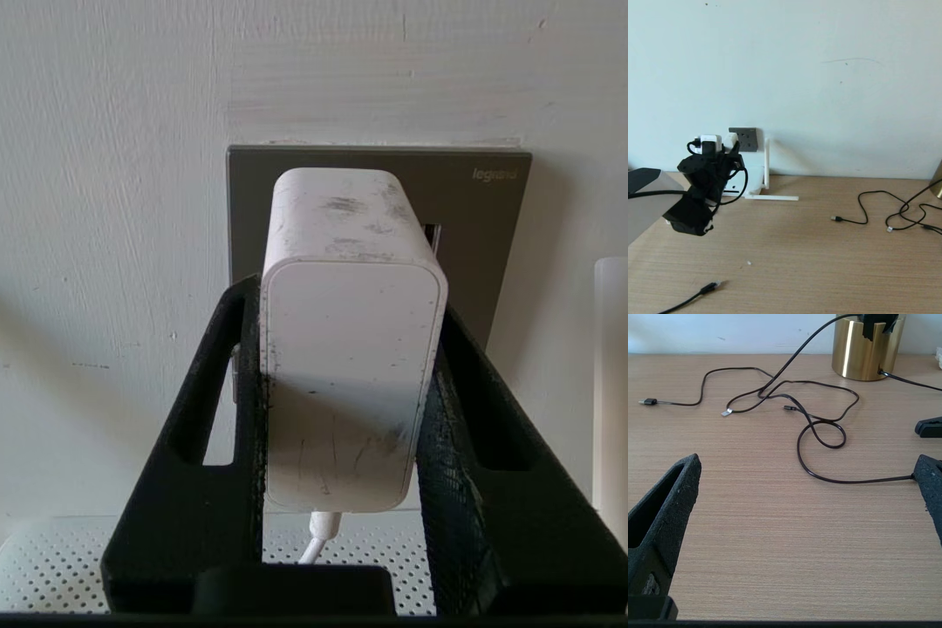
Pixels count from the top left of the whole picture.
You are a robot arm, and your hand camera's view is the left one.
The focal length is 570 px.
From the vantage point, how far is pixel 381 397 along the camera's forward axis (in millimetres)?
105

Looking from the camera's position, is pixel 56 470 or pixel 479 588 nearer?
pixel 479 588

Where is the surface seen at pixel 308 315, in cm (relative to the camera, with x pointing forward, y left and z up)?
(9.5, 0.1, 0.0)

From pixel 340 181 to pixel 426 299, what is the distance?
0.037 metres

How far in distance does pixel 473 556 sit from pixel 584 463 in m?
0.182

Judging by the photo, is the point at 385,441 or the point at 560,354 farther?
the point at 560,354

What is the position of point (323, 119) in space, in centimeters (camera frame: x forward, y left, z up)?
(16.7, -0.3, 5.6)

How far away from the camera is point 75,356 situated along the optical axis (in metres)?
0.199

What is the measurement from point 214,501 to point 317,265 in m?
0.039

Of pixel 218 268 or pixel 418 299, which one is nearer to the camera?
pixel 418 299

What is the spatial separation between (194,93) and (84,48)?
0.105ft

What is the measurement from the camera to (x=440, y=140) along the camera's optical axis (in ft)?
0.562

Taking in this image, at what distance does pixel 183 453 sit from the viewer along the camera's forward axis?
8.4 centimetres

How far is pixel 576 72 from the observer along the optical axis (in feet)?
0.543

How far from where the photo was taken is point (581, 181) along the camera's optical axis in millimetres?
179

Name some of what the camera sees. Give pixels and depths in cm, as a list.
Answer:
- wall socket (485, 236): 17.9 cm
- adapter (349, 349): 9.9 cm
- router (48, 566): 22.1 cm

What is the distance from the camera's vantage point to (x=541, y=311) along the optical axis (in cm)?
19.9

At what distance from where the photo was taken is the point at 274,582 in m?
0.061
